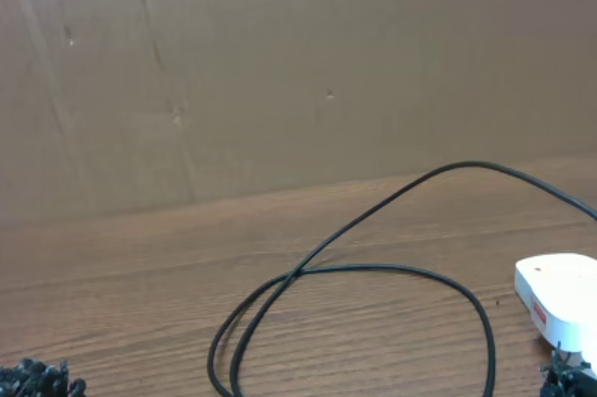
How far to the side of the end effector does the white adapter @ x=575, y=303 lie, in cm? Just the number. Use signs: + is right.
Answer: 16.1
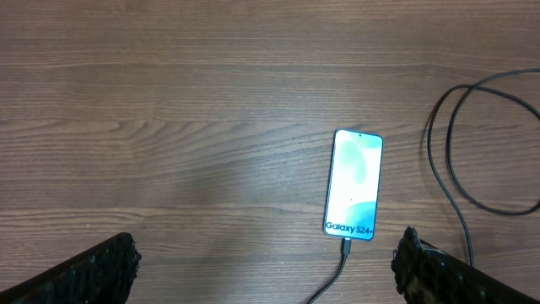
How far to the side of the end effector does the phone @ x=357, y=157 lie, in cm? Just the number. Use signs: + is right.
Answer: 13.0
